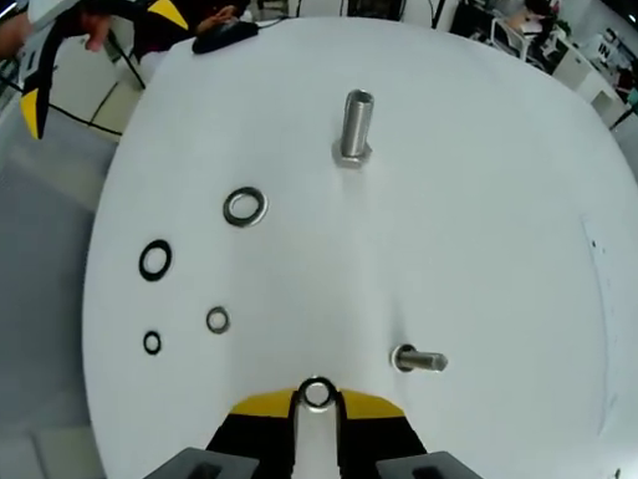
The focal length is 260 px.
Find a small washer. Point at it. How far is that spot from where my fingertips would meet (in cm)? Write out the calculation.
Where the fingertips would meet: pixel (314, 398), depth: about 12.5 cm
Small washer: pixel (243, 222), depth: about 19.2 cm
Forward = object depth - fingertip depth = 19.2 - 12.5 = 6.7 cm
Right of the fingertips: about -5.2 cm
Down from the fingertips: about -10.3 cm
Distance = sqrt(forward^2 + right^2 + down^2) = sqrt(6.7^2 + (-5.2)^2 + (-10.3)^2) = 13.3 cm
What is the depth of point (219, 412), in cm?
15.9
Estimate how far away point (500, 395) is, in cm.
15.2
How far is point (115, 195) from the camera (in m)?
0.21
